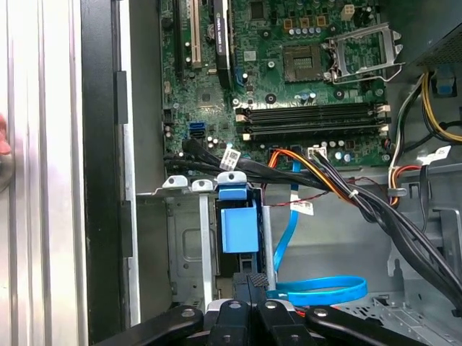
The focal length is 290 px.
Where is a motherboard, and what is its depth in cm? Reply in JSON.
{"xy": [255, 84], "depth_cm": 31.7}
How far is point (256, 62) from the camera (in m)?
0.319
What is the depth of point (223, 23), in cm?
25.1
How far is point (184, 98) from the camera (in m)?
0.319
